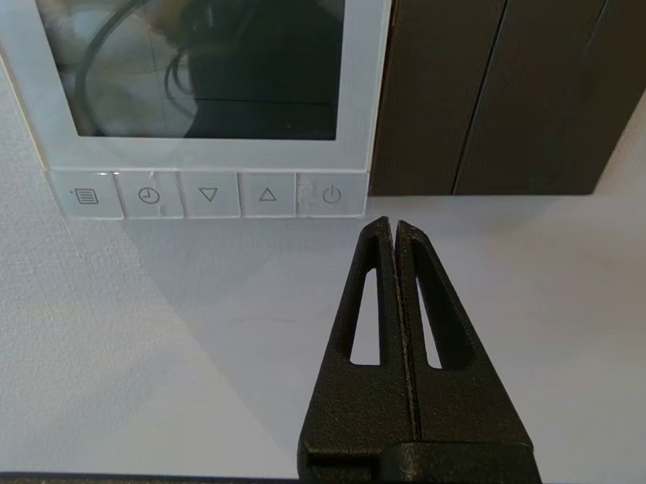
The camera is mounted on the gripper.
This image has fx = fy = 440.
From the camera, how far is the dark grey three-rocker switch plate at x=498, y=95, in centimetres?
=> 12.2cm
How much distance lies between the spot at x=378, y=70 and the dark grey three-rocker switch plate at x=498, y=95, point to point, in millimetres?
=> 40mm
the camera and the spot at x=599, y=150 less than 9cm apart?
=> no
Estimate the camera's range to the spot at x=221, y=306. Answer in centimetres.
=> 17.0cm
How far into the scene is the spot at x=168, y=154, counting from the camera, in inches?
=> 4.6in
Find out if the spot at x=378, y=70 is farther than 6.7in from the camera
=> no
